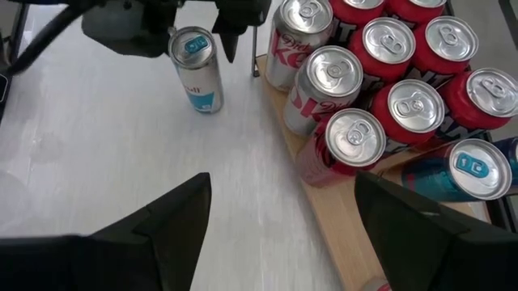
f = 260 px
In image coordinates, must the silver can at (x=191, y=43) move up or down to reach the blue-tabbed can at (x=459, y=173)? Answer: down
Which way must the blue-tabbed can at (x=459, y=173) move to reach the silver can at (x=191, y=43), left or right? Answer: left
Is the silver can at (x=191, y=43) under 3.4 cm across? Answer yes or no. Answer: No.
